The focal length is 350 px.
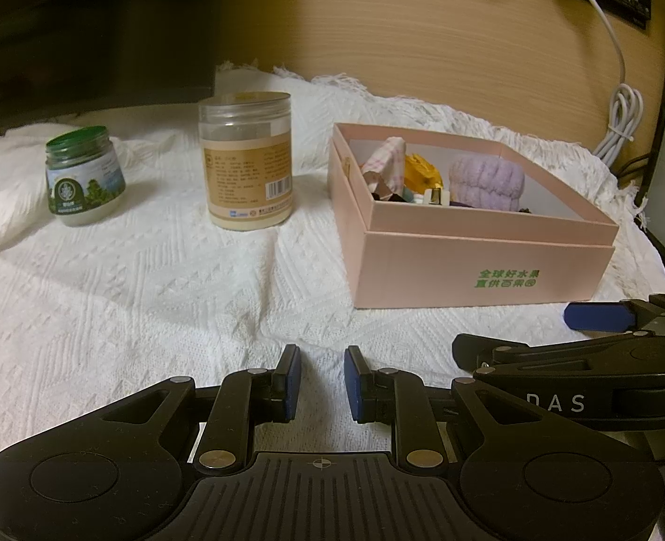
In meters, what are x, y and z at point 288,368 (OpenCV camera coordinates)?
(-0.014, 0.032, 0.112)

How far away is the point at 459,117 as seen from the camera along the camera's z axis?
40.1 cm

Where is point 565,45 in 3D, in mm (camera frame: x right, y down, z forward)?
(303, -287, 307)

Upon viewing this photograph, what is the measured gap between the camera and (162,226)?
27.3 centimetres

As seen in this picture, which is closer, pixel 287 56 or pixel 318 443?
pixel 318 443

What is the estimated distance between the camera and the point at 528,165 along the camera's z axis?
302mm

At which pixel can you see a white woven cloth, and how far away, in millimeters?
(131, 300), 194 millimeters

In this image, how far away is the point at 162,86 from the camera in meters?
0.337

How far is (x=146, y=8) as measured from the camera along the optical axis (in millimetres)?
287

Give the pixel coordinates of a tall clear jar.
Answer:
(247, 159)

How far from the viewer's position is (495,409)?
0.261ft

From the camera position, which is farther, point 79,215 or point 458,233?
point 79,215

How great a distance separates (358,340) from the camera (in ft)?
0.613

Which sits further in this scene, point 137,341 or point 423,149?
point 423,149

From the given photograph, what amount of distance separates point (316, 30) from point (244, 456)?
489 millimetres

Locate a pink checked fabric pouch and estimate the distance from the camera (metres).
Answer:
(385, 159), 0.259 metres

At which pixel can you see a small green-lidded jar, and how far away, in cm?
(84, 178), 24.9 cm

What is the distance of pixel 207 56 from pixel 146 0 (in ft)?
0.423

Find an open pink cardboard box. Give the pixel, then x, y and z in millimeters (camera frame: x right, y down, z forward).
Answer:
(484, 253), at (87, -10, 187)

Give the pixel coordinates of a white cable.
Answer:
(621, 117)

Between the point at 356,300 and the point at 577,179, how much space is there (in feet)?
1.191

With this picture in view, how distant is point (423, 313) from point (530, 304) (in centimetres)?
8.6

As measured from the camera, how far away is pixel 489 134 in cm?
39.3
